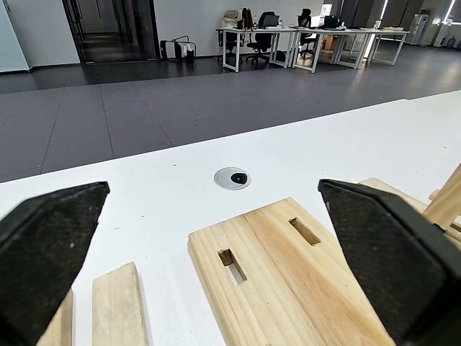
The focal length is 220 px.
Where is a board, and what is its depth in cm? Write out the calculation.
Location: (119, 322)
Edges: (93, 305), (141, 304)
Span in the image = √((141 - 93)² + (305 - 304)²) = 48 px
Actual span ≈ 4.0 cm
Distance from the camera = focal length · actual span / span in the image = 220 · 4.0 / 48 = 18.3 cm
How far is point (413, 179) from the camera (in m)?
0.382
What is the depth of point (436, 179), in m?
0.384
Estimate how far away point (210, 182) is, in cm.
36.4
